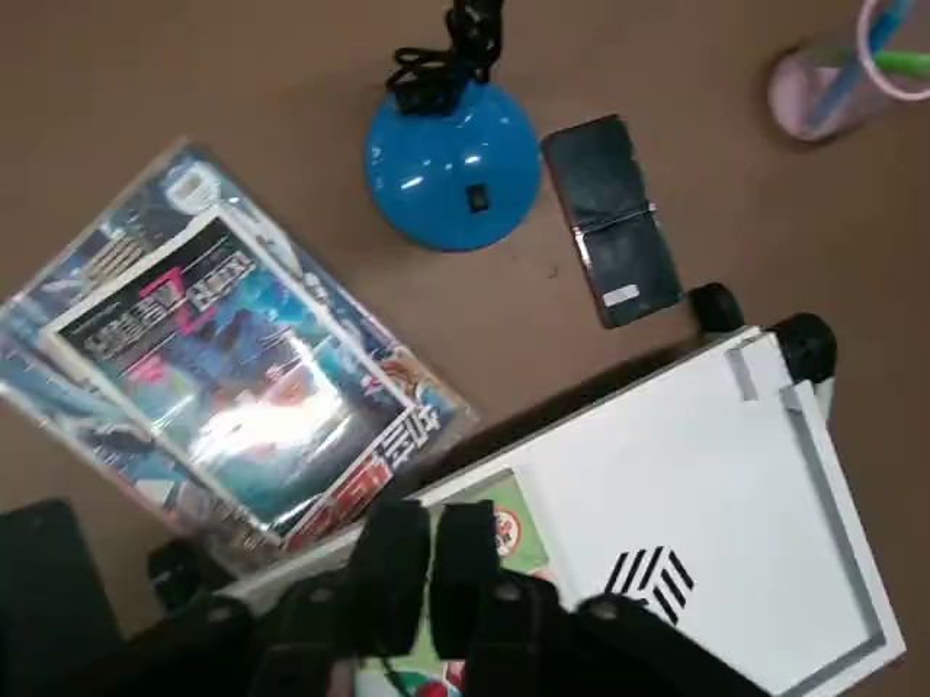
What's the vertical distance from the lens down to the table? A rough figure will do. About 18 inches
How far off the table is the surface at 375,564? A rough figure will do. About 13 inches
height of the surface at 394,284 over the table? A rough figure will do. About 0 inches
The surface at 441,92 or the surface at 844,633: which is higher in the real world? The surface at 844,633
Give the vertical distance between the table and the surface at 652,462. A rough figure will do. About 4 inches
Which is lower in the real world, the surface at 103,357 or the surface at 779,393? The surface at 103,357
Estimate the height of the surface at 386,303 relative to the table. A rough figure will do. About 0 inches
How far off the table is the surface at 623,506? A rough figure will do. About 4 inches
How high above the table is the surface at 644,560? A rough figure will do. About 4 inches
